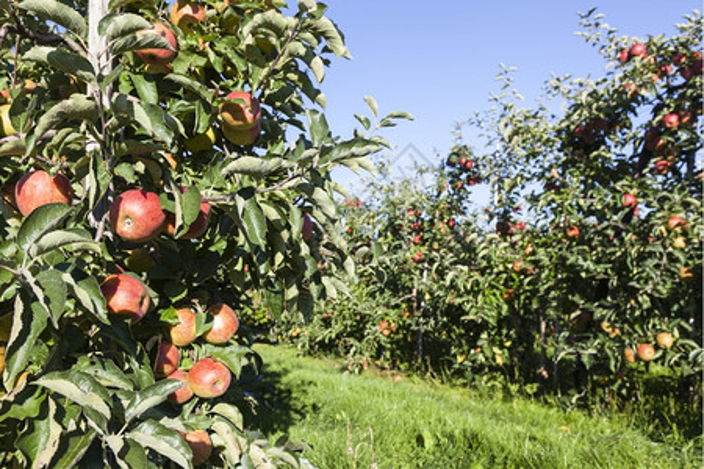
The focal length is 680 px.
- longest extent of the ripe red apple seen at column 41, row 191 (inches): 3
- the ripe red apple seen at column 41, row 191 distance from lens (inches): 37
